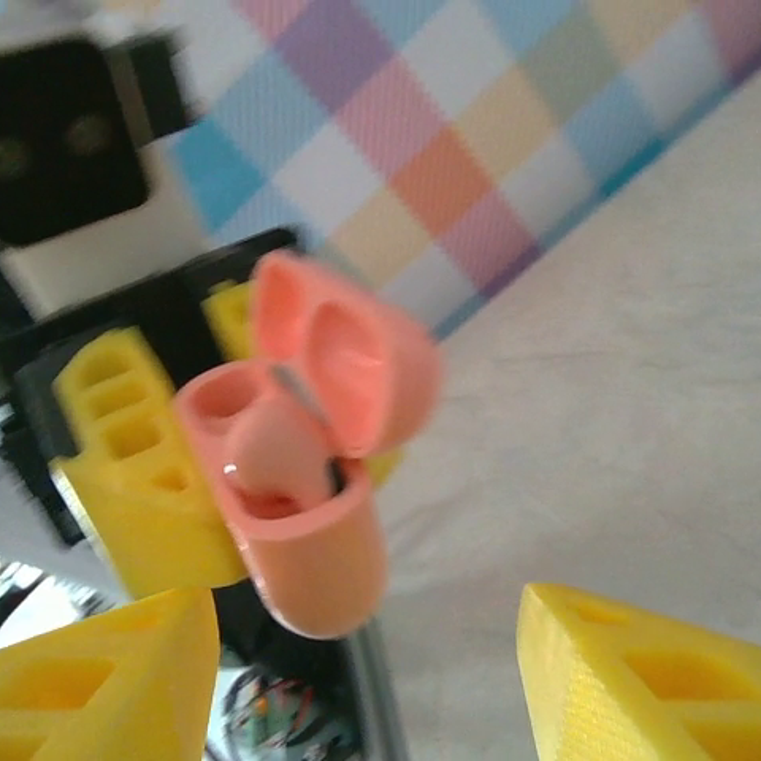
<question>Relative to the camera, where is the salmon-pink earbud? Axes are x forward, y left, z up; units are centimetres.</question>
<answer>[8.6, 1.1, -1.0]</answer>
